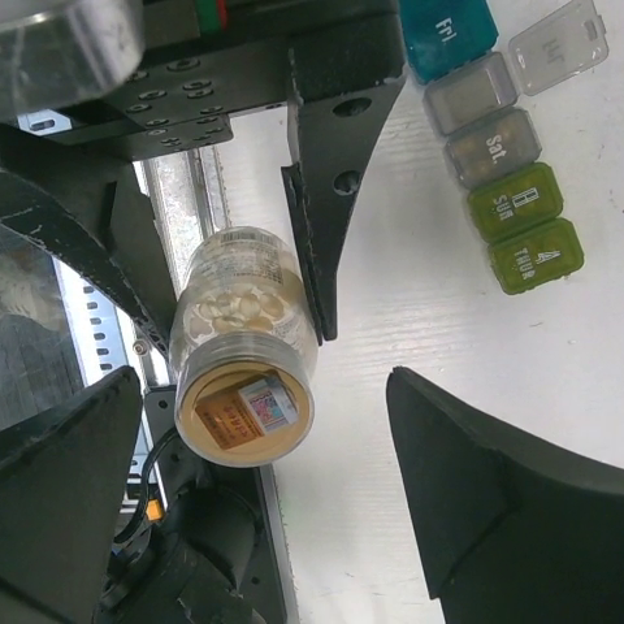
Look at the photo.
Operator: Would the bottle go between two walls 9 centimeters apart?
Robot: yes
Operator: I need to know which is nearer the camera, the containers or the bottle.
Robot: The bottle is closest.
